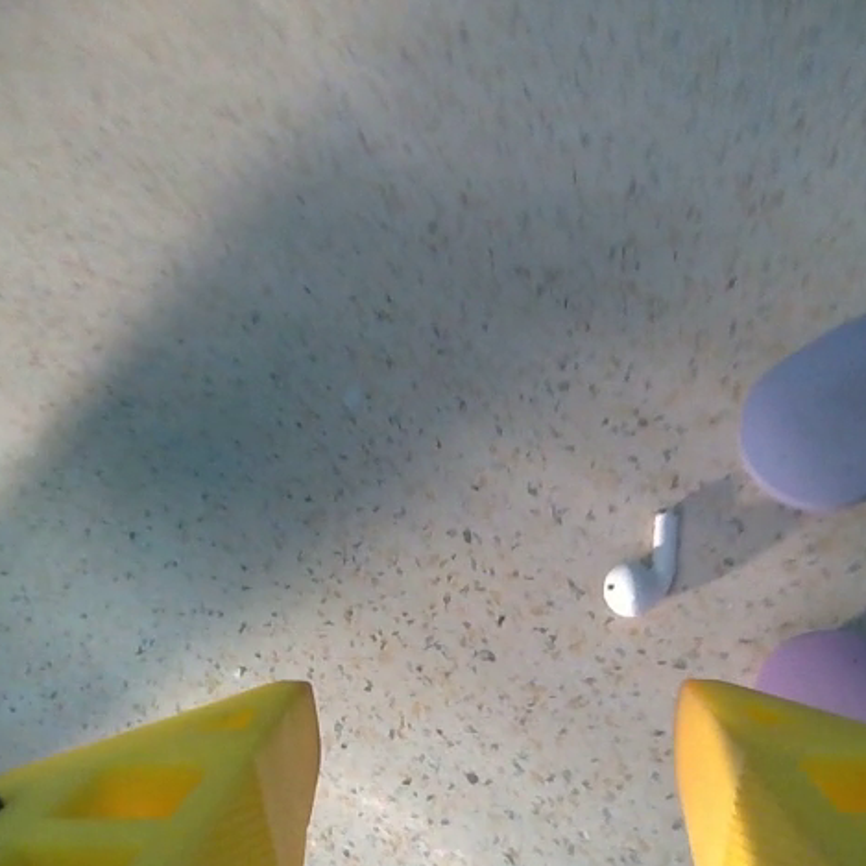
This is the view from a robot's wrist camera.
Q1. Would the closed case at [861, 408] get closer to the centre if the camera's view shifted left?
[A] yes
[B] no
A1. [B] no

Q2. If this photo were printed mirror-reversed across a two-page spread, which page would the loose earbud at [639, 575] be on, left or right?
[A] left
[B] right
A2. [A] left

